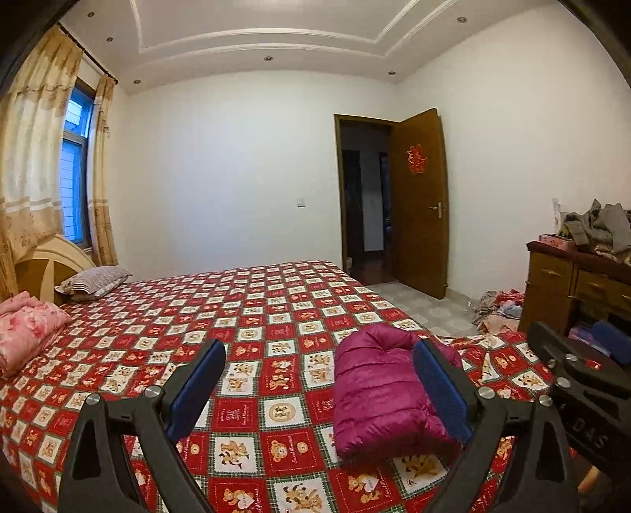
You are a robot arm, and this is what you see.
How far is the spot at (198, 234) from me, looking through this camera?
About 222 centimetres.

depth from camera for the red-and-green checked bedspread seen at (252, 316)
About 86 centimetres.

How far is the spot at (279, 168) away from the red-and-green checked bedspread seen at (252, 316)?
About 191 centimetres.

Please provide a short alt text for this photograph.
A bedroom with a patterned bed, a curtained window and an open wooden door, seen past black robotic grippers.

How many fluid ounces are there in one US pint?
There are 16 US fluid ounces in one US pint.

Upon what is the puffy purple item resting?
On the bed

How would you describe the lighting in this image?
Bright and fairly even

